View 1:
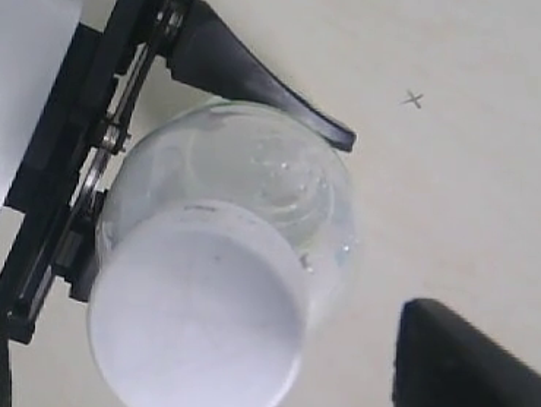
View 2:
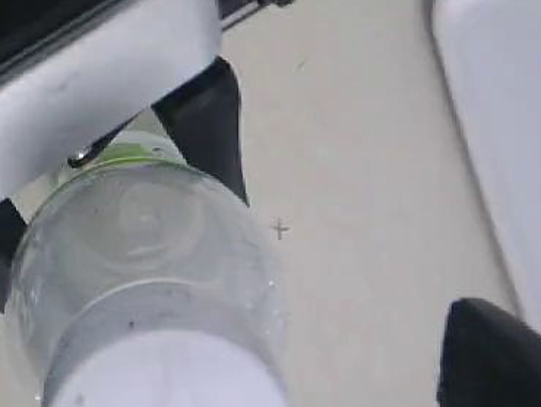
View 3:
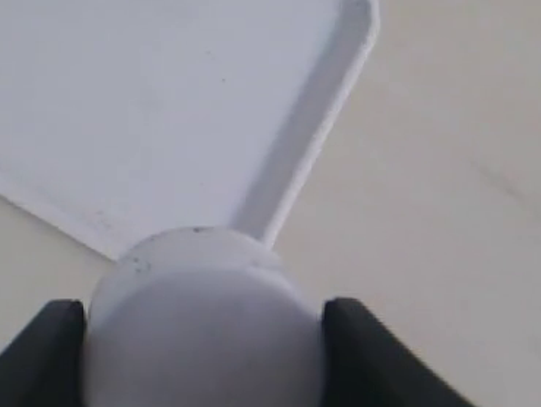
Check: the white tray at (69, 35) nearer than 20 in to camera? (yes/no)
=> Yes
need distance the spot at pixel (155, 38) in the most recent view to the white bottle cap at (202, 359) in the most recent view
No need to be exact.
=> Roughly 11 in.
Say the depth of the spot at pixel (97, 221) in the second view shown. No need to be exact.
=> The camera is 6 in from the spot at pixel (97, 221) in the second view shown.
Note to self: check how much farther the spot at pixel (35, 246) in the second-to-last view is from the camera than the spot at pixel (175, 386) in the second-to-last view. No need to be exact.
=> Something like 2 in.
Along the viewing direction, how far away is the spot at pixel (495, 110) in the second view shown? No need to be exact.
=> It's 15 in away.
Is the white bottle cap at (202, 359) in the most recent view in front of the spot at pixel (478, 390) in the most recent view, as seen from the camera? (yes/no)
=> Yes
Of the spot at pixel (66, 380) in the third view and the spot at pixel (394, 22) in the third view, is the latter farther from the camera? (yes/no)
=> Yes
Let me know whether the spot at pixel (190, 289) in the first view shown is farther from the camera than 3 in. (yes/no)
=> Yes
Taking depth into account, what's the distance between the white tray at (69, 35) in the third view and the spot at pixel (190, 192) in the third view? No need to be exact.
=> My estimate is 4 in.
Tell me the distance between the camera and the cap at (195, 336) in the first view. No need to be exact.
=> Roughly 5 in from the viewpoint.
